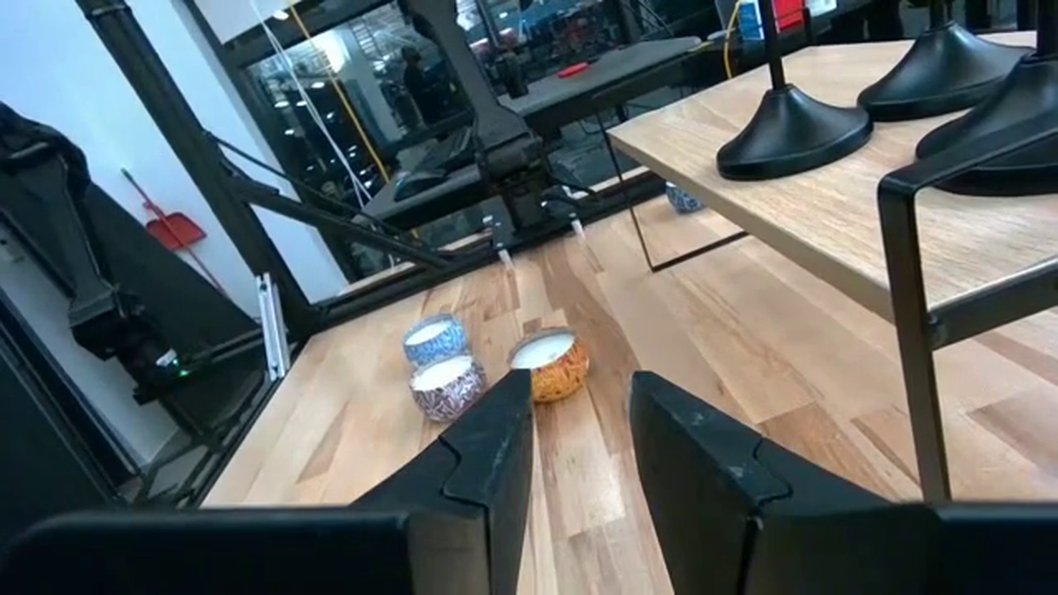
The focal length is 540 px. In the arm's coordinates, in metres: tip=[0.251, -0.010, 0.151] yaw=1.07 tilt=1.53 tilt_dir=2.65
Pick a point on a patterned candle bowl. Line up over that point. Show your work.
Patterned candle bowl: at (549, 354)
Going straight down, the gripper lands: below the picture
Gap right in the picture ≈ -0.054 m
Gap up in the picture ≈ 0.267 m
Picture right, in the arm's axes = (cos(yaw), sin(yaw)) = (cos(1.07), sin(1.07)) = (0.480, 0.877)
Picture up, in the arm's axes = (-sin(yaw), cos(yaw)) = (-0.877, 0.480)
Move = gap right × picture right + gap up × picture up = -0.054 × (0.480, 0.877) + 0.267 × (-0.877, 0.480) = (-0.260, 0.081) m
Target = tip + move = (0.251, -0.010) + (-0.260, 0.081) = (-0.009, 0.071) m
Length of the move = √((-0.260)² + 0.081²) = 0.272 m
Lined up to begin with (within 0.02 m)? 0.272 ≥ 0.02, so no
